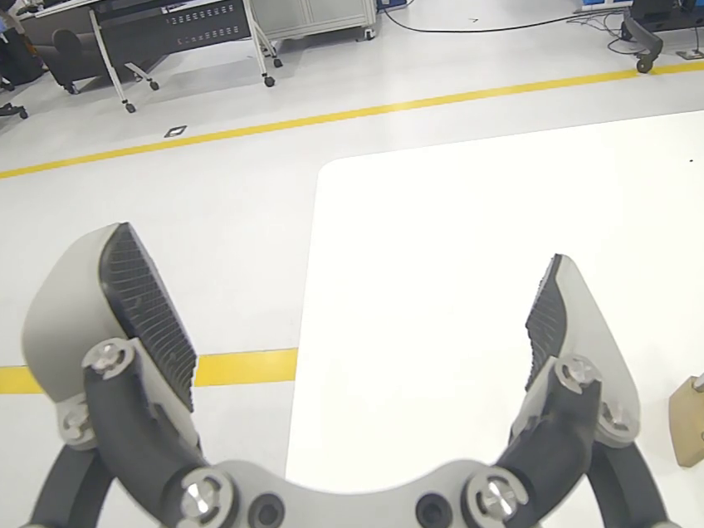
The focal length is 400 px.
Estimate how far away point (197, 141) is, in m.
2.215
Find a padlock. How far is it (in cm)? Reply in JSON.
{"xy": [697, 432], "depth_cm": 21.2}
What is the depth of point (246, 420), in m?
1.042
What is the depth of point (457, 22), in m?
2.909
